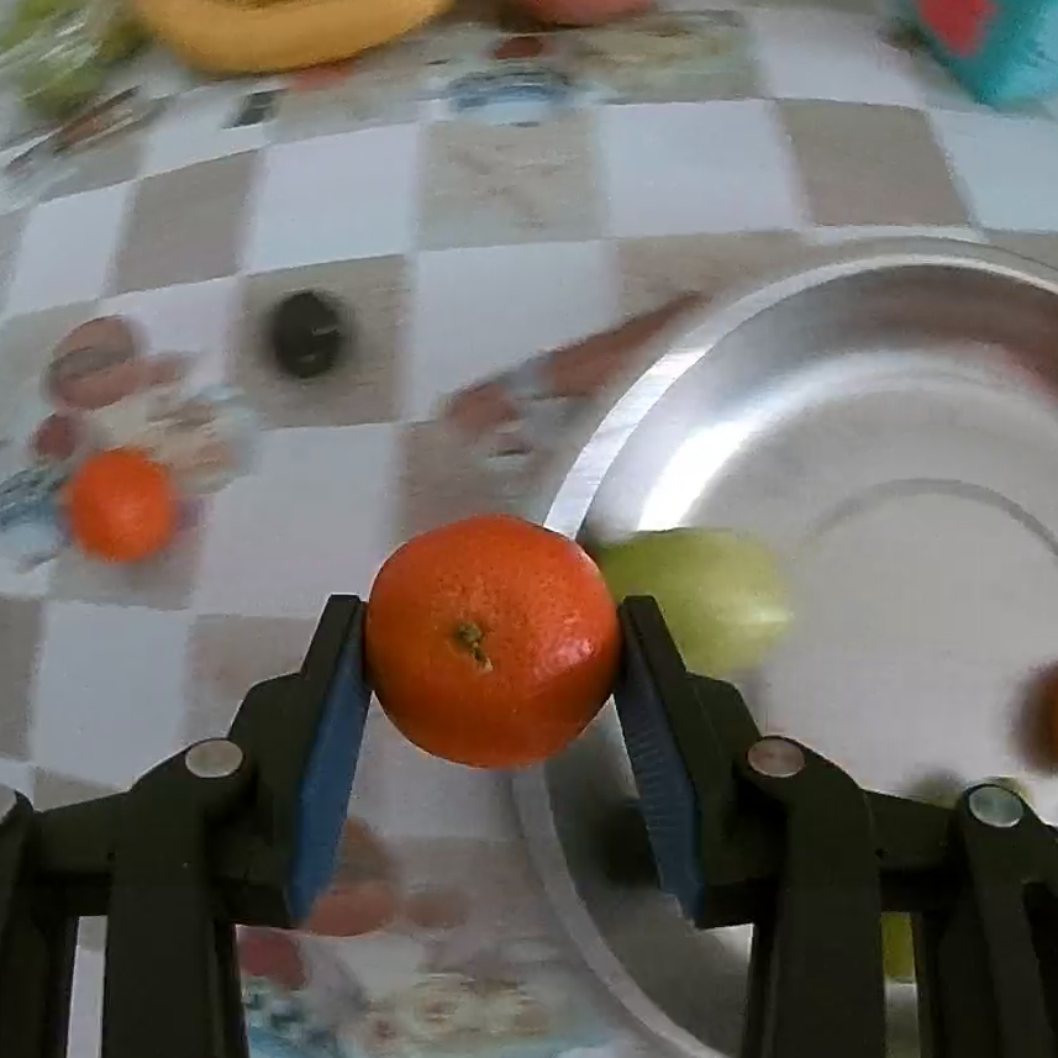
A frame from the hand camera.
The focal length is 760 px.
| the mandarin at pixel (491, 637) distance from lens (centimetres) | 10 |
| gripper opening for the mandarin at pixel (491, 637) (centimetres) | 4 |
